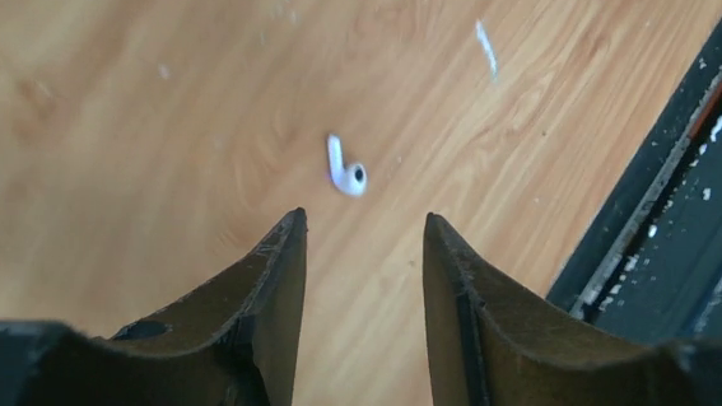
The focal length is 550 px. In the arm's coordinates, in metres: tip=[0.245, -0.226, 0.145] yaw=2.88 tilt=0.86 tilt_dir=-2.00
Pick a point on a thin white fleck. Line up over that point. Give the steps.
Thin white fleck: pixel (481, 33)
Spot straight below the gripper: (316, 182)
Gap right in the picture ≈ 0.086 m
Gap up in the picture ≈ 0.077 m
Picture right, in the arm's axes = (cos(yaw), sin(yaw)) = (cos(2.88), sin(2.88)) = (-0.966, 0.259)
Picture up, in the arm's axes = (-sin(yaw), cos(yaw)) = (-0.259, -0.966)
Move = gap right * picture right + gap up * picture up = 0.086 * (-0.966, 0.259) + 0.077 * (-0.259, -0.966) = (-0.103, -0.052) m
Goal = tip + move = (0.245, -0.226) + (-0.103, -0.052) = (0.142, -0.278) m
Length of the move = sqrt((-0.103)^2 + (-0.052)^2) = 0.115 m
Already lined up (within 0.02 m)? 0.115 >= 0.02, so no
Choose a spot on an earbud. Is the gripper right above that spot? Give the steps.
Earbud: pixel (346, 176)
Spot straight below the gripper: (316, 182)
Gap right in the picture ≈ 0.016 m
Gap up in the picture ≈ 0.003 m
Picture right, in the arm's axes = (cos(yaw), sin(yaw)) = (cos(2.88), sin(2.88)) = (-0.966, 0.259)
Picture up, in the arm's axes = (-sin(yaw), cos(yaw)) = (-0.259, -0.966)
Move = gap right * picture right + gap up * picture up = 0.016 * (-0.966, 0.259) + 0.003 * (-0.259, -0.966) = (-0.016, 0.001) m
Goal = tip + move = (0.245, -0.226) + (-0.016, 0.001) = (0.229, -0.225) m
Length of the move = sqrt((-0.016)^2 + 0.001^2) = 0.016 m
Lined up (within 0.02 m)? 0.016 < 0.02, so yes
